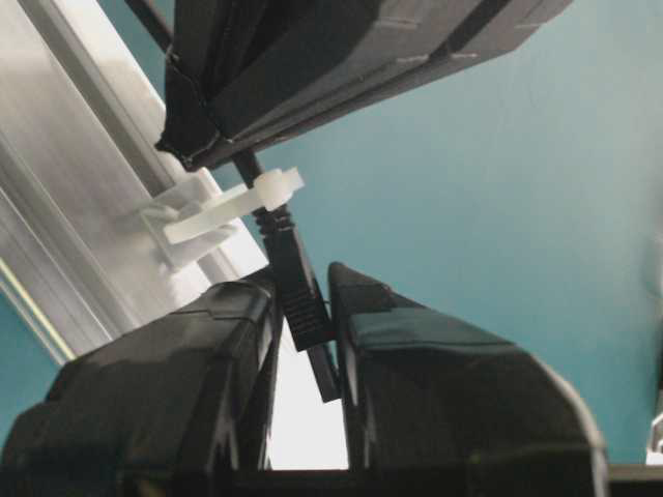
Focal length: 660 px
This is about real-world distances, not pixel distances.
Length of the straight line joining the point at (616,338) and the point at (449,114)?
~13.5 cm

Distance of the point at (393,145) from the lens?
~25.0 cm

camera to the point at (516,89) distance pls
~29.2 cm

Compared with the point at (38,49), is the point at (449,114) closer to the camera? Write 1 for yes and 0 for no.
0

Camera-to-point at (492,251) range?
~27.1 cm

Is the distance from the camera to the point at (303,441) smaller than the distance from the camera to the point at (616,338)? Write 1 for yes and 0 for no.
1

